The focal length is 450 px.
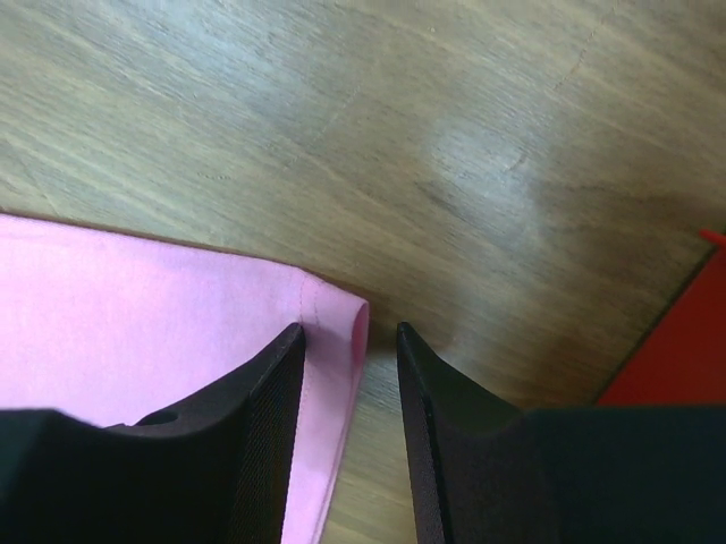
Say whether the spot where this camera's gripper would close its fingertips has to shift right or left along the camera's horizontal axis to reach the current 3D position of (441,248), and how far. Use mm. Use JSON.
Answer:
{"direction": "right", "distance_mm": 30}

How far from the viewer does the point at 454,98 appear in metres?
0.127

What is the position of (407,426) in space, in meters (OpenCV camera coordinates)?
(0.011, 0.040, 0.117)

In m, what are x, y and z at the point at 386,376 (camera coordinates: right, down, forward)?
(0.007, 0.036, 0.158)

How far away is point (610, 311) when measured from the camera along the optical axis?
5.76 inches

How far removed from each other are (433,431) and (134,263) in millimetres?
123

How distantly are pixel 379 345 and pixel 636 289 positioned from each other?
0.283ft

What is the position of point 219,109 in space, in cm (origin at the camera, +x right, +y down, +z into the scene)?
(-4.3, -4.9, 13.1)

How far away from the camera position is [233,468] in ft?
0.234

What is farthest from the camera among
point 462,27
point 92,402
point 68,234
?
point 92,402

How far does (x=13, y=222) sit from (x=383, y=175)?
12.3 centimetres

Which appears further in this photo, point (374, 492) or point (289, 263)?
point (374, 492)

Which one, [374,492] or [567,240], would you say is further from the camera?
[374,492]

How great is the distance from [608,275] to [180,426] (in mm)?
132

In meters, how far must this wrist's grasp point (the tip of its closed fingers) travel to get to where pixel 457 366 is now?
0.041

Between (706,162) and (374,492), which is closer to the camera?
(706,162)

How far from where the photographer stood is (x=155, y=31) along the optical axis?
125 mm

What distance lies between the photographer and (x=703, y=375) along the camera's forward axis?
4.51 inches

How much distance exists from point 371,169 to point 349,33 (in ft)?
0.124

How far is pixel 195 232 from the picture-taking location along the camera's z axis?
144mm

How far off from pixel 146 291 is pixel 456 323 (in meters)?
0.105

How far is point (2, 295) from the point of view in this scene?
0.500 ft

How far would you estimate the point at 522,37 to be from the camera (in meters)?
0.121

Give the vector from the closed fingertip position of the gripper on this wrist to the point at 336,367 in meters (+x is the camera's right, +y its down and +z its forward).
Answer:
(-0.004, 0.013, 0.007)

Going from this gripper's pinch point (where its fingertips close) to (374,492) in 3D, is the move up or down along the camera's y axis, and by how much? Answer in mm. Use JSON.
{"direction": "down", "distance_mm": 67}

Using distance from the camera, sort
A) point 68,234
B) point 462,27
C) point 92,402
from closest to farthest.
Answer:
1. point 462,27
2. point 68,234
3. point 92,402

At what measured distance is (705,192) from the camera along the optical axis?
0.132m
